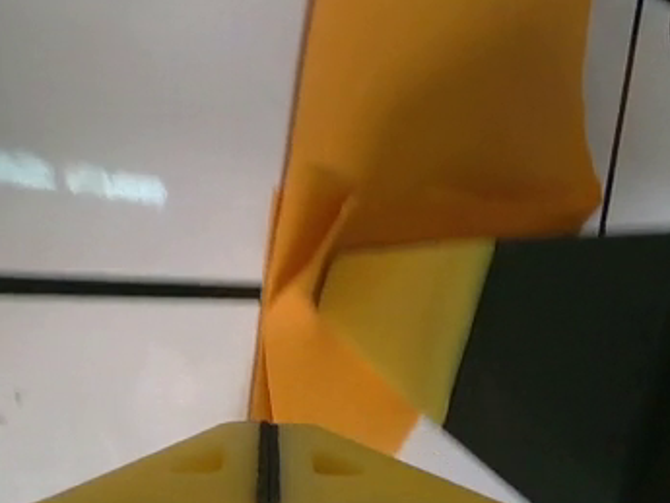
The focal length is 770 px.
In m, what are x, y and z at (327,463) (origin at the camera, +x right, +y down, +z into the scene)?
(-0.001, 0.022, 0.082)

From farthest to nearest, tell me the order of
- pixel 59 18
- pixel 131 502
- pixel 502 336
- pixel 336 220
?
pixel 336 220 > pixel 502 336 > pixel 59 18 > pixel 131 502

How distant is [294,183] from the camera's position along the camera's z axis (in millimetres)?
160

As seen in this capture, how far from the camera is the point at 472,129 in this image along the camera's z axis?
0.647ft

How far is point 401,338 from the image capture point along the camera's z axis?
0.15 meters

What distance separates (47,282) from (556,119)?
151 mm

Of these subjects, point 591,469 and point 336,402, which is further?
point 336,402

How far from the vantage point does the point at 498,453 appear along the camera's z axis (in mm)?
139

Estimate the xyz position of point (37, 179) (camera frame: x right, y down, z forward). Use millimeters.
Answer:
(-49, -12, 123)

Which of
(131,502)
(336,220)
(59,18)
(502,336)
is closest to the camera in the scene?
(131,502)

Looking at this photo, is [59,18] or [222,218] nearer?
[59,18]

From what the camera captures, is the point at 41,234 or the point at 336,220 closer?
the point at 41,234

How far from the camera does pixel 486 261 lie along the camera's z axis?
143mm

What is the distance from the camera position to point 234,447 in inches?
3.30

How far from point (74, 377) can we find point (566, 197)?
0.15 m

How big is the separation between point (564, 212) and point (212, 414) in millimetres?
122

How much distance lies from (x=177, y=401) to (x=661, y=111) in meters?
0.19

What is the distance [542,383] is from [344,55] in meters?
0.08

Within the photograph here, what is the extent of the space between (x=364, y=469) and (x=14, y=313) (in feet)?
0.24

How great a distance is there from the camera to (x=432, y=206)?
19.0 centimetres

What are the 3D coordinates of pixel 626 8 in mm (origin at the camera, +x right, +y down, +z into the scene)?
(88, -74, 237)

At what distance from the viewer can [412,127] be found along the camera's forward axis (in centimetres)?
18.2

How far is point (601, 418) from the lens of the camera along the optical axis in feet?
0.44
